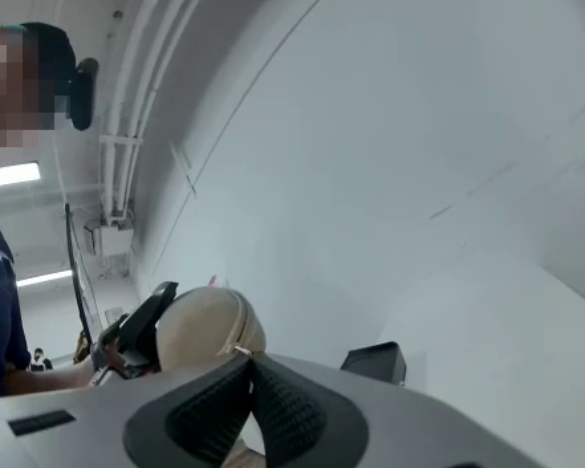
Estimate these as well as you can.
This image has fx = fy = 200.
How far is pixel column 337, row 192 from where the picture was taken, in centimeters? Use a full sentence.
Answer:
The z-distance from the camera to pixel column 337, row 192 is 83.3 centimeters.
Straight-line distance, pixel column 185, row 155 to pixel column 275, row 336, in centimeters? Use a full sentence.
Answer:
A straight line from pixel column 185, row 155 to pixel column 275, row 336 would be 161.2 centimeters long.
Is the case at column 199, row 316 nearer than 20 centimeters to the camera or not? Answer yes or no.
Answer:
yes
pixel column 238, row 232 further than 300 centimeters from cam
Answer yes or no.
Answer:
no
For this image, determine the depth of pixel column 185, row 155. Report lengths in centimeters. Use a full sentence.
Answer:
The z-distance from the camera to pixel column 185, row 155 is 153.1 centimeters.
How much greater is the camera distance to pixel column 275, row 336 than to pixel column 419, row 308, in centimeters? Use a full sentence.
Answer:
Pixel column 275, row 336 sits deeper in the scene than pixel column 419, row 308, by 47.3 centimeters.
Can you tell me which is farther away, pixel column 151, row 317 or pixel column 370, row 248? Use a full sentence.
Answer:
Out of pixel column 151, row 317 and pixel column 370, row 248, the one further from the camera is pixel column 370, row 248.
Estimate, in the real 3D scene, the distance from pixel column 337, row 192 to the case at column 199, row 316. Report lengths in centimeters. Use a full sentence.
Answer:
The actual distance between pixel column 337, row 192 and the case at column 199, row 316 is close to 78.6 centimeters.
